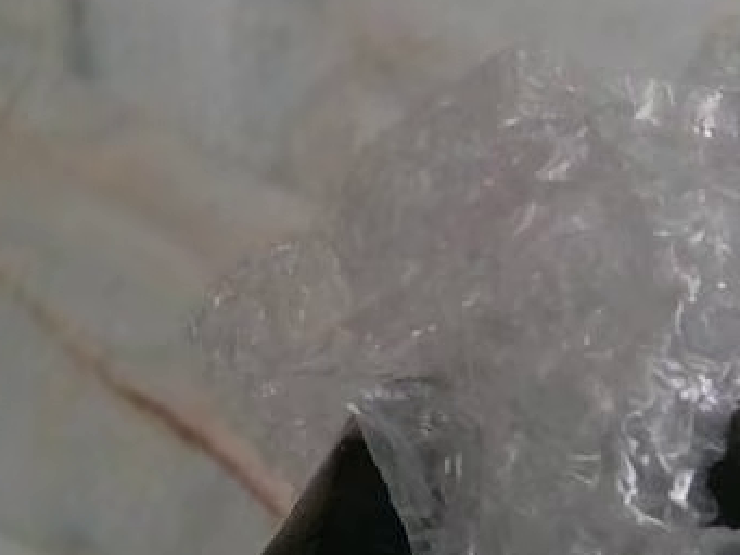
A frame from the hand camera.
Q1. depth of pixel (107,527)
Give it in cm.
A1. 69.4 centimetres

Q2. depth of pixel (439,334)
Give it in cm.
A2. 9.1 centimetres

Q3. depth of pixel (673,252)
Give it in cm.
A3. 8.8 centimetres

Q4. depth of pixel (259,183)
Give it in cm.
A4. 67.7 centimetres

